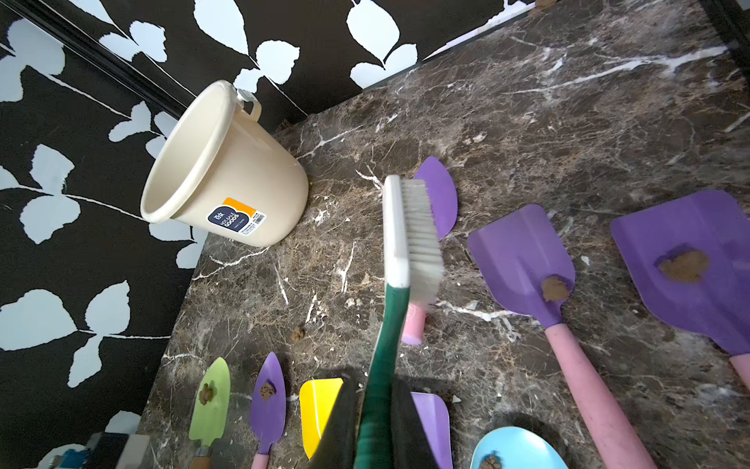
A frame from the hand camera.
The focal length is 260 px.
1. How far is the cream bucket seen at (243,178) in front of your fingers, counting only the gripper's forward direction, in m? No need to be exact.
The cream bucket seen at (243,178): 0.29 m.
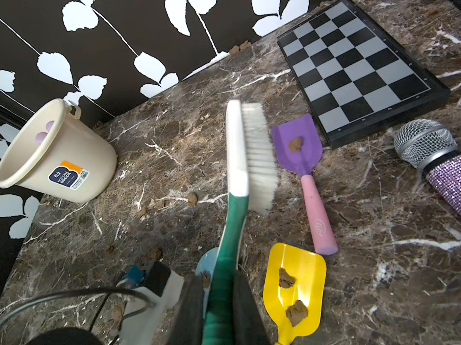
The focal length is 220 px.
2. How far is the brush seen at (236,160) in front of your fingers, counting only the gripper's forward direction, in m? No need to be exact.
The brush seen at (236,160): 0.05 m.
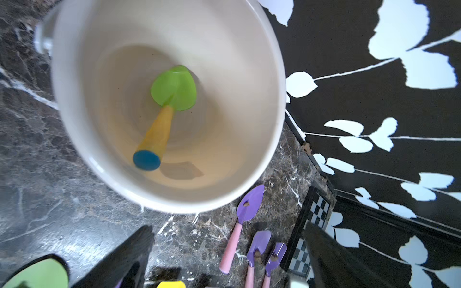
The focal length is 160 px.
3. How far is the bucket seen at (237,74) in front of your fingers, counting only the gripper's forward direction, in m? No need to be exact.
The bucket seen at (237,74): 0.18 m.
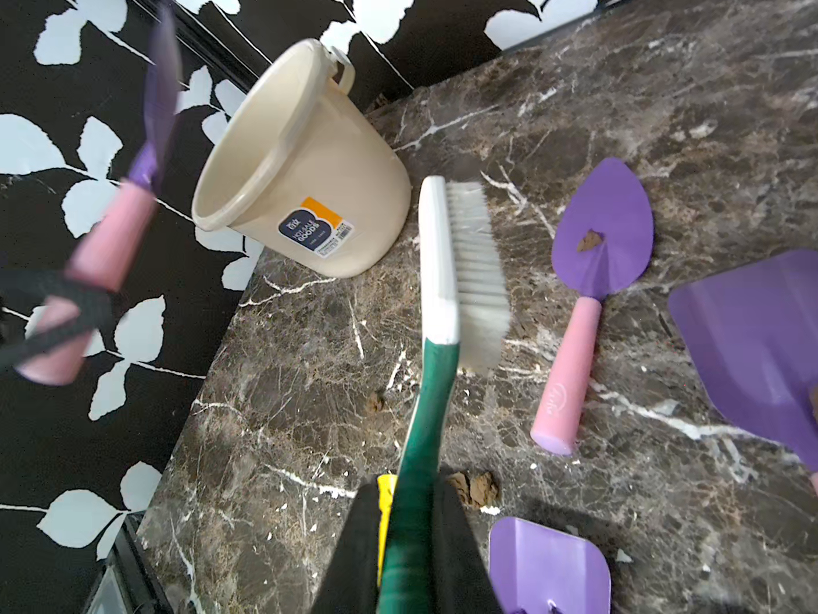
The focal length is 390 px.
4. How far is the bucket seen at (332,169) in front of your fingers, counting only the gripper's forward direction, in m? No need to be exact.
The bucket seen at (332,169): 0.32 m.
